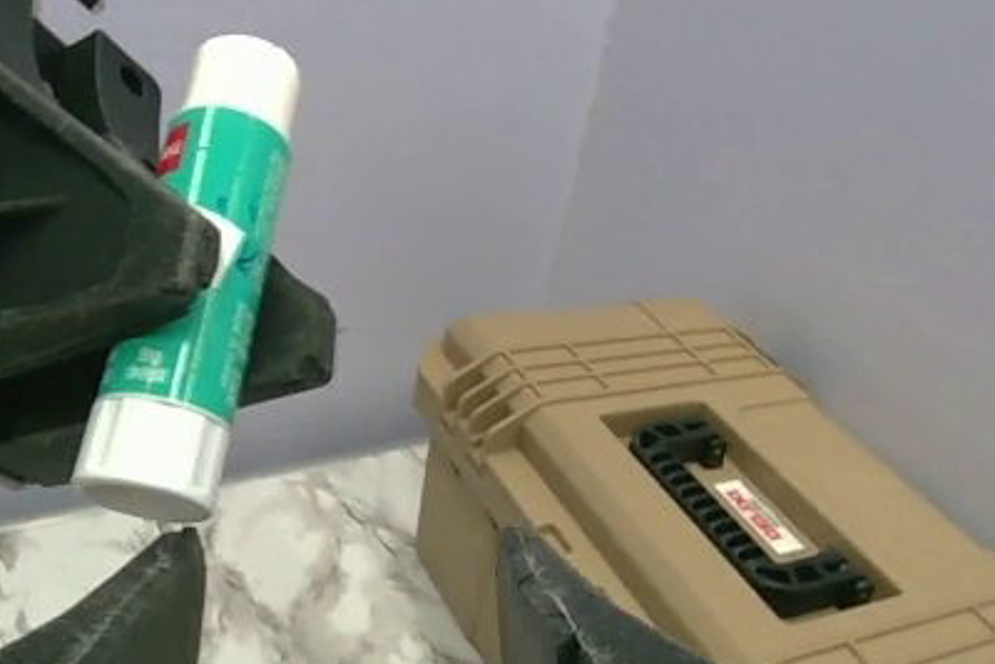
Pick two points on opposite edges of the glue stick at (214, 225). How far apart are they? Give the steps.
Physical size ≈ 7.6 cm
Endpoints: (137, 516), (263, 40)
Size in pixels = √((263 − 137)² + (516 − 40)²) = 492 px
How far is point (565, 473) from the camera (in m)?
0.54
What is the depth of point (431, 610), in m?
0.73
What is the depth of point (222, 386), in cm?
13.4
